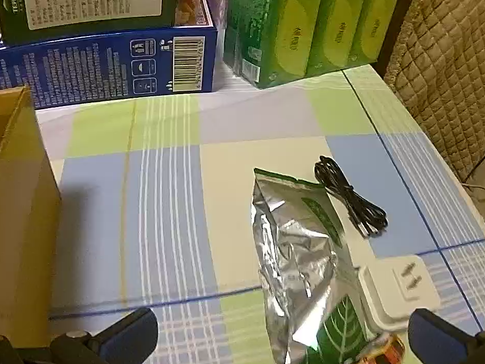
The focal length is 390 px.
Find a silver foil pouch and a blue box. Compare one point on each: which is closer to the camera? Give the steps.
Silver foil pouch: at (315, 316), depth ≈ 25.8 cm
Blue box: at (166, 61), depth ≈ 40.1 cm
Depths: 25.8 < 40.1
Closer to the camera: silver foil pouch
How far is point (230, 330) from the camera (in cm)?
28.1
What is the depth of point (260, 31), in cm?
42.3
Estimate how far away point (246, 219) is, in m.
0.349
